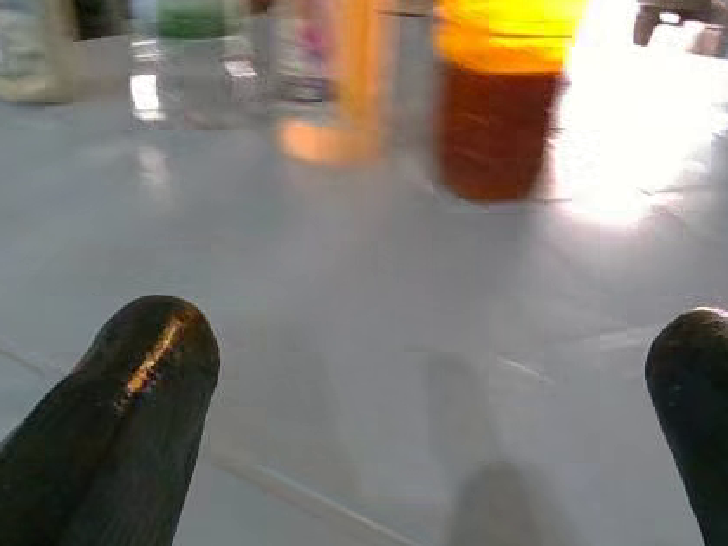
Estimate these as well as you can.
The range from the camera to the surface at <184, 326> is 9.4 cm.
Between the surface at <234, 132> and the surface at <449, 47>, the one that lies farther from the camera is the surface at <234, 132>.
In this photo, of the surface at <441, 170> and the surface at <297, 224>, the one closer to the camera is the surface at <297, 224>.
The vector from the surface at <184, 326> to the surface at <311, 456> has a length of 8.4 cm.
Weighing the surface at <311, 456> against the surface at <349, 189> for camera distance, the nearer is the surface at <311, 456>.
